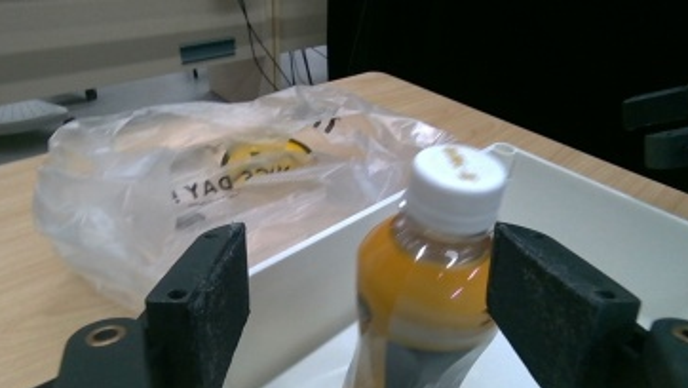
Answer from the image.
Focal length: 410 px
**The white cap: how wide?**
approx. 2.7 cm

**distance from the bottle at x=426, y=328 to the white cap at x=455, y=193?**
approx. 4.6 cm

